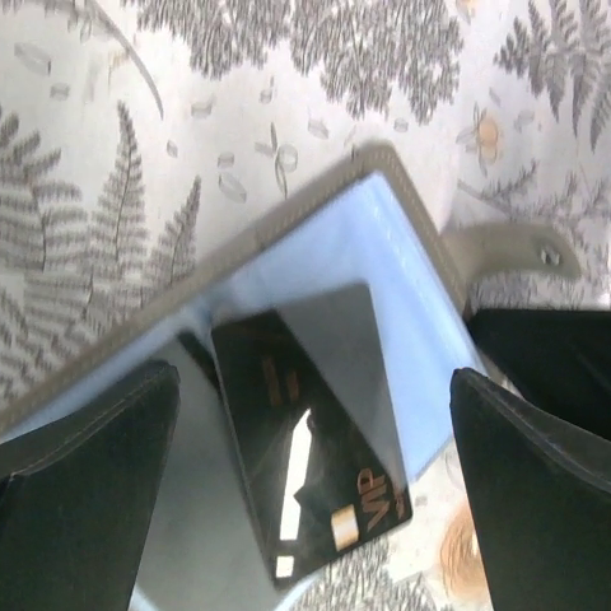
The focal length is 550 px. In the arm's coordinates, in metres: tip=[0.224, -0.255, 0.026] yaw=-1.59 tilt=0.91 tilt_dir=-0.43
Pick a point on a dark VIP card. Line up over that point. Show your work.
Dark VIP card: pixel (306, 395)
Spot straight below the gripper: (285, 369)
Offset right in the picture ≈ 0.006 m
Offset up in the picture ≈ -0.008 m
Picture right, in the arm's axes = (cos(yaw), sin(yaw)) = (cos(-1.59), sin(-1.59)) = (-0.019, -1.000)
Picture up, in the arm's axes = (-sin(yaw), cos(yaw)) = (1.000, -0.019)
Move = offset right × picture right + offset up × picture up = 0.006 × (-0.019, -1.000) + (-0.008) × (1.000, -0.019) = (-0.008, -0.006) m
Target = tip + move = (0.224, -0.255) + (-0.008, -0.006) = (0.216, -0.261) m
Distance to move = √((-0.008)² + (-0.006)²) = 0.010 m
Lined up to begin with (within 0.02 m)? 0.010 < 0.02, so yes
